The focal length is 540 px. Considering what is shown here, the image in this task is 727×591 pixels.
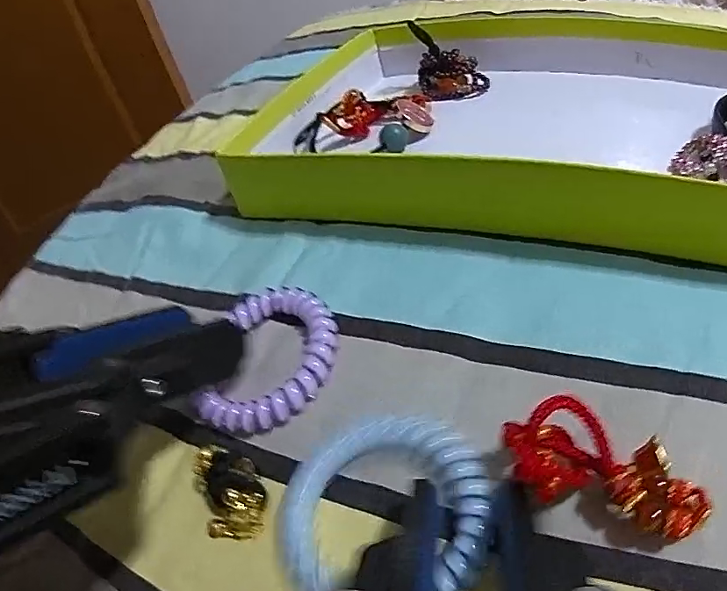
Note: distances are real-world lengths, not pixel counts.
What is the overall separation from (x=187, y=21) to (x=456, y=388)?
4.603 ft

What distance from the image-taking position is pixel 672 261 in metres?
0.152

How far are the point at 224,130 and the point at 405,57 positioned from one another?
122 millimetres

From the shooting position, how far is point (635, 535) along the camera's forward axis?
0.331ft

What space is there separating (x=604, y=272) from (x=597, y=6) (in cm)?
29.5

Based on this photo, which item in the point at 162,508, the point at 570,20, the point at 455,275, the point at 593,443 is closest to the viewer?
the point at 593,443

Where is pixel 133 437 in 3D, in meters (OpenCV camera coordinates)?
(-0.081, 0.046, 0.171)

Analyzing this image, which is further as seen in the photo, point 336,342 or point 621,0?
point 621,0

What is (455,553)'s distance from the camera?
0.109 meters

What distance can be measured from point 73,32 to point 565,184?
3.591ft

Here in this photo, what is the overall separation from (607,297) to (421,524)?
0.093 metres

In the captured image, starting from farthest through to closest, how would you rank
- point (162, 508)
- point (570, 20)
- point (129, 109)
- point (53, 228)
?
point (53, 228) > point (129, 109) > point (570, 20) > point (162, 508)

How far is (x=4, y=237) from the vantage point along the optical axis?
127.9cm

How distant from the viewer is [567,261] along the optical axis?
16.5 cm

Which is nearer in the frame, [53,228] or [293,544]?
[293,544]

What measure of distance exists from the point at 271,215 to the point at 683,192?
0.163 metres

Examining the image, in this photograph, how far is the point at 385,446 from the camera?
0.138 m

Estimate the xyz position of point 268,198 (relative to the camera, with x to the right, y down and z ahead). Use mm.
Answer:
(-41, -41, 225)

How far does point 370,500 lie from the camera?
0.425 ft

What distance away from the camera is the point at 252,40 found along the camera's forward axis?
50.03 inches

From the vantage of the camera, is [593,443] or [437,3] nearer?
[593,443]

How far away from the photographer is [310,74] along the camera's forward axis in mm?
272

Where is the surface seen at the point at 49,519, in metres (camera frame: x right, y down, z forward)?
(-0.063, 0.040, 0.085)
